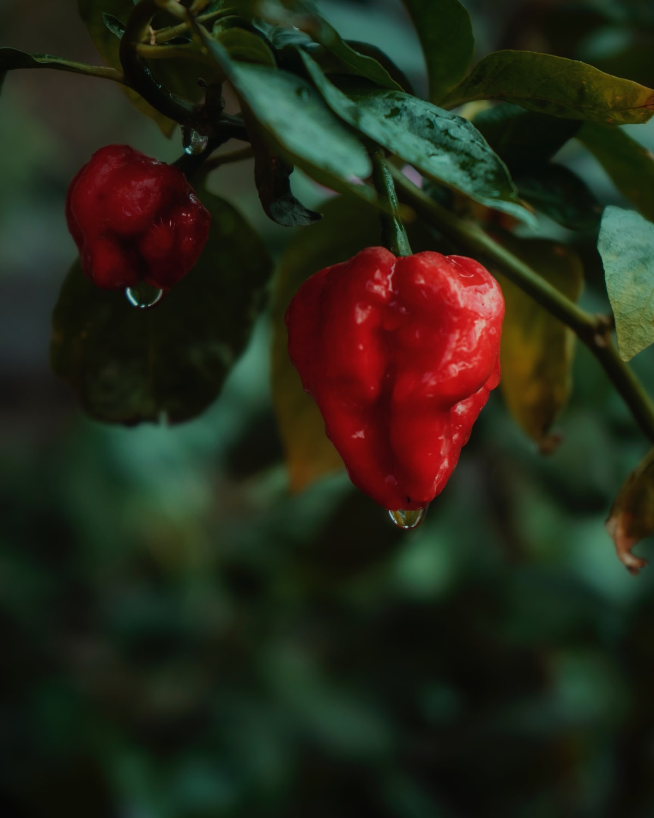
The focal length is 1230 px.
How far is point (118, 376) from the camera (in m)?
0.272
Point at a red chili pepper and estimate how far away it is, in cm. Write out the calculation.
Position in the image: (399, 365)
Edge pixels: (389, 252), (399, 507)
Size in pixels = sqrt((399 - 389)^2 + (507 - 252)^2) = 255 px
Actual size ≈ 4.3 cm
Depth = focal length * actual size / size in pixels = 1230 * 4.3 / 255 = 20.7 cm
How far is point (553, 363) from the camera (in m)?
0.279
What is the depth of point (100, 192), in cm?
21.2
